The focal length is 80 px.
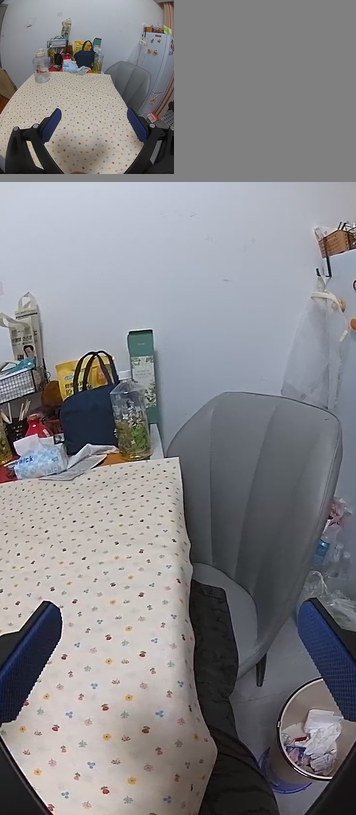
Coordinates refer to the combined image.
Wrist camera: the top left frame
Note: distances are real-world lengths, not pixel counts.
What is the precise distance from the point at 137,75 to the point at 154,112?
116.8 cm

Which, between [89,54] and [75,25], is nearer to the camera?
[89,54]

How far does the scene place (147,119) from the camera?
106.0 centimetres

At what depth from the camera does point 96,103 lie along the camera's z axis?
15.95 inches

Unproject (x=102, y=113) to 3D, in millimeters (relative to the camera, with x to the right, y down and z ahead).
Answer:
(66, 117, 348)

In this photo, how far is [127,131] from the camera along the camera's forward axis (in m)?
0.263

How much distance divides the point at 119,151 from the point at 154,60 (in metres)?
1.176

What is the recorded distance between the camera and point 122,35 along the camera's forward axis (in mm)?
963

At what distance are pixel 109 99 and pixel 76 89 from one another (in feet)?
0.649

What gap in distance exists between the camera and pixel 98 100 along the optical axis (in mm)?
430

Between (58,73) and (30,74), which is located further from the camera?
(30,74)

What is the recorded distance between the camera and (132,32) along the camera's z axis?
3.036 feet

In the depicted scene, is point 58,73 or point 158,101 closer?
point 58,73

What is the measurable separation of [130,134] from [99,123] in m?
0.136

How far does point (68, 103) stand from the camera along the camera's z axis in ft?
1.256

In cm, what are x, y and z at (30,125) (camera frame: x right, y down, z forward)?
(-22.4, 15.0, 23.9)

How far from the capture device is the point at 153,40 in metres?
0.743
